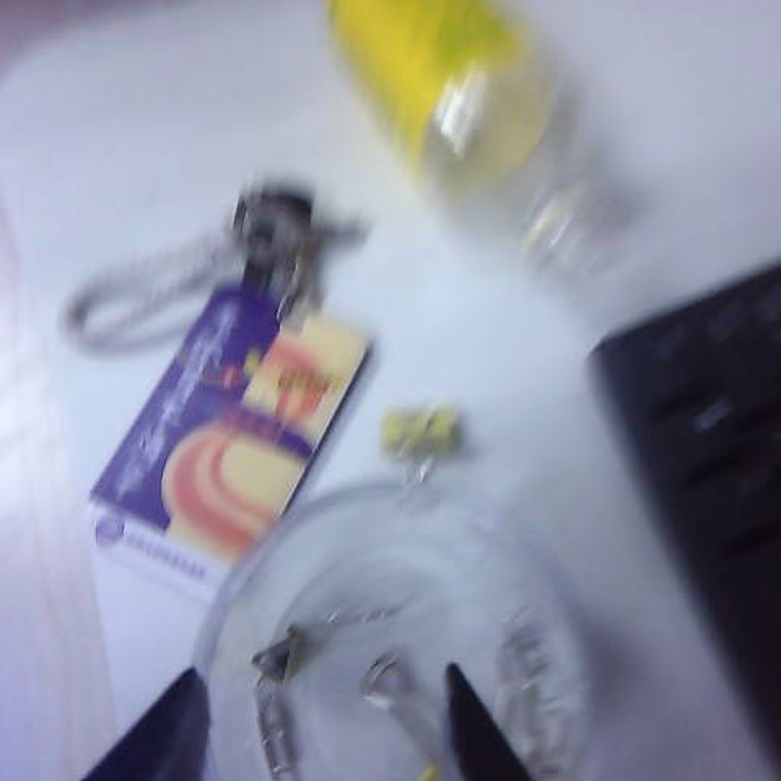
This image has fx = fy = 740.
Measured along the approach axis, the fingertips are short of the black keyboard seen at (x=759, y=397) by 14.3 centimeters.
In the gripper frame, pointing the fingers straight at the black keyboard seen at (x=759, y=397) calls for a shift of 12.2 centimeters to the right and 4.6 centimeters down.
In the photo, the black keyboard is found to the right of the gripper.
